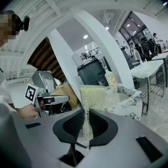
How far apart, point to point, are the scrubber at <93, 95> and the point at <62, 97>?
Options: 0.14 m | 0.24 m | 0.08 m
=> 0.14 m
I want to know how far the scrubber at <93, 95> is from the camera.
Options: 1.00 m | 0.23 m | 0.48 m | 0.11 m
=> 0.11 m
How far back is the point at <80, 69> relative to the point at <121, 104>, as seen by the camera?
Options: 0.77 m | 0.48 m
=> 0.77 m
